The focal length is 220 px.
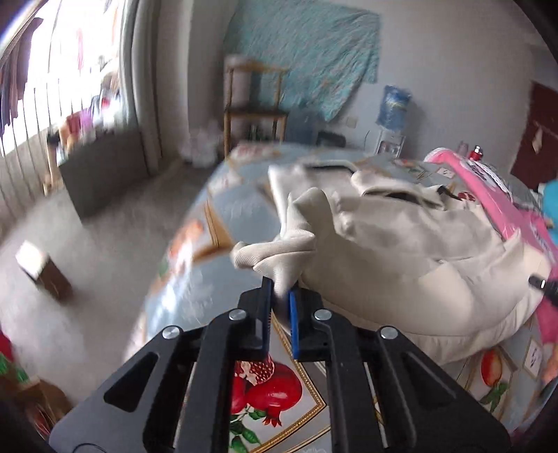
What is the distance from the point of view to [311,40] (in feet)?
4.310

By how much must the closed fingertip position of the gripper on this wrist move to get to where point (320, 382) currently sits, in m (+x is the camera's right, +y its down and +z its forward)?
(0.033, 0.096, 0.005)

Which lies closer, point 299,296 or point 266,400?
point 299,296

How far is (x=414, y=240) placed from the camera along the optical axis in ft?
0.857

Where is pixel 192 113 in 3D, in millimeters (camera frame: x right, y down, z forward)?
(-647, -802, 1340)

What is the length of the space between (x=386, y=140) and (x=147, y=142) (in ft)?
6.093

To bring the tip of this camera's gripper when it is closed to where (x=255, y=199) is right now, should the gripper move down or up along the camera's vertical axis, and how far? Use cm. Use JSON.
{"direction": "up", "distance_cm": 7.0}

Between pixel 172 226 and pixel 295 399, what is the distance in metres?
0.977

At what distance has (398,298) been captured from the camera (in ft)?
0.605

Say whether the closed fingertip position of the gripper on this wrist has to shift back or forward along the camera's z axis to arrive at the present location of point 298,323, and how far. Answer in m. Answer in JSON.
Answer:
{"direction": "back", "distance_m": 0.051}

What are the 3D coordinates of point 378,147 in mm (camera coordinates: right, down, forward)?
(855, -648, 1645)

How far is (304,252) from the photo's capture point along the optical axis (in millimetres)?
126

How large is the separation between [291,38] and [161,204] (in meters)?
1.669

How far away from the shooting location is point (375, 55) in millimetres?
1309

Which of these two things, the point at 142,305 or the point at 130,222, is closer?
the point at 142,305

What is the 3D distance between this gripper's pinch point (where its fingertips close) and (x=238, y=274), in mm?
99

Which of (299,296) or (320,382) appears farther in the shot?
(320,382)

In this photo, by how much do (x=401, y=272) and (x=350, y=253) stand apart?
7.1 cm

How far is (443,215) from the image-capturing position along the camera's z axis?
0.317m

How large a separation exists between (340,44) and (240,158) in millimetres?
1721

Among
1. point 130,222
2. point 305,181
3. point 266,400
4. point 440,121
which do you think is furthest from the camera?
point 440,121

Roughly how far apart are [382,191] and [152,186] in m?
1.295

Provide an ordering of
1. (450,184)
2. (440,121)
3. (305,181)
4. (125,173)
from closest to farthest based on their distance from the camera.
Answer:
(305,181), (450,184), (125,173), (440,121)

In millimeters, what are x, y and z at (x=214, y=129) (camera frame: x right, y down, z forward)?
(-519, -735, 1532)

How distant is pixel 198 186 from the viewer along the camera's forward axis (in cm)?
121.7

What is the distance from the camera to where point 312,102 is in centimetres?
167.8

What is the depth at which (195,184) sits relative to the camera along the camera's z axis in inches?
48.26
